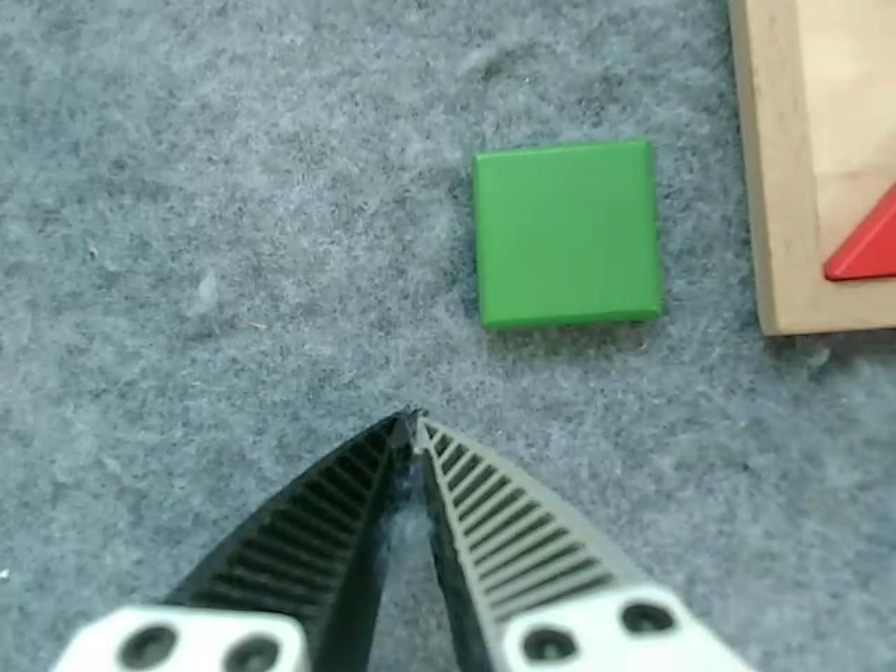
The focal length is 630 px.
- Which word wrongly describes where the red triangle is relative to the green square, left or right? Answer in JSON.
- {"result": "left"}
- To shift a digital zoom from framing the red triangle to framing the green square, which horizontal direction must the view pan in the image, right or left? Answer in JSON.
- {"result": "left"}
